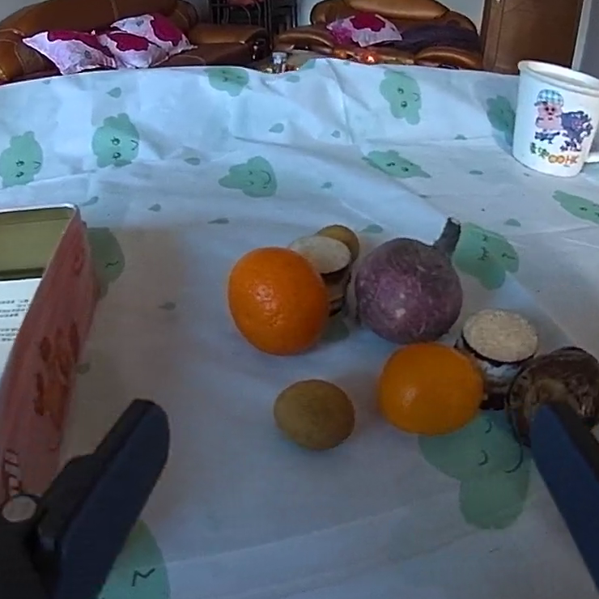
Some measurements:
Input: If you index the photo as a matrix with rows counted from the top, does the white cartoon mug sit in a later row than the small tan fruit at [315, 412]?
Output: no
Input: Which direction should the white cartoon mug be nudged, right or left, to bring it sideways toward the small tan fruit at [315, 412] in the picture?
Output: left
Input: If I put my fingers on the right side of the small tan fruit at [315, 412], from the camera's view, are they between the small tan fruit at [315, 412] and the white cartoon mug?
Output: yes
Input: If the picture loses rows of pixels from its bottom, does the small tan fruit at [315, 412] outlast the white cartoon mug?
Output: no
Input: Would the white cartoon mug need a longer hook than the small tan fruit at [315, 412] to pull it in to the camera?
Output: yes
Input: Suppose the white cartoon mug were placed in the small tan fruit at [315, 412]'s spot. Would it appear smaller in the camera image than it does now?
Output: no
